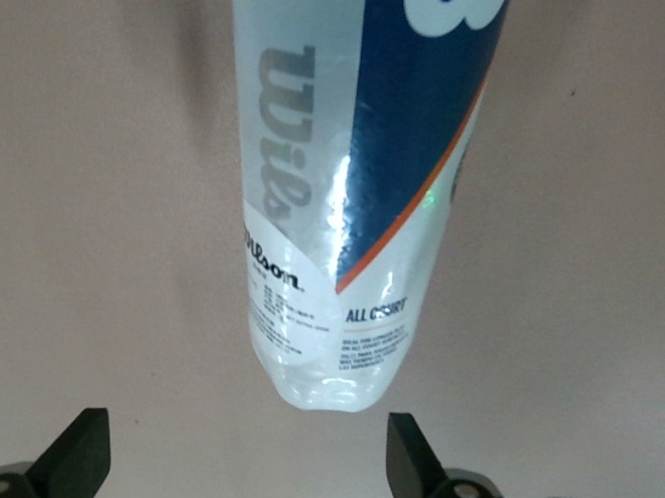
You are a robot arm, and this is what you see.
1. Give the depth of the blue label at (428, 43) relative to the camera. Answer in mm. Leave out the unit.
105
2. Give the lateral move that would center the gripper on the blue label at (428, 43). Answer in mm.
44 to the right
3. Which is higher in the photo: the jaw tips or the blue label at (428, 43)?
the blue label at (428, 43)
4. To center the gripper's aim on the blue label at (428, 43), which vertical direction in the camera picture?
up
